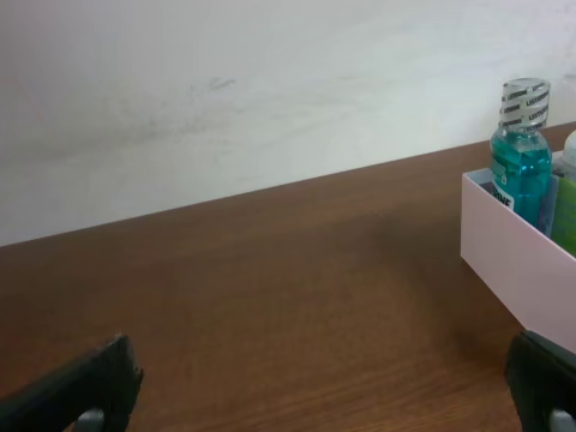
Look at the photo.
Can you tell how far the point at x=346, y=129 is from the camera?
59.9 cm or so.
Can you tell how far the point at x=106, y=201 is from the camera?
61.8 cm or so.
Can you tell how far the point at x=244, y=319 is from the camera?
37.3 cm or so.
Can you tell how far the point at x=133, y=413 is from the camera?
30.9 cm or so.
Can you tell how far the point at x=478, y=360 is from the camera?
27.6 cm or so.
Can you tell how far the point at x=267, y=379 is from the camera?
30.7 cm or so.
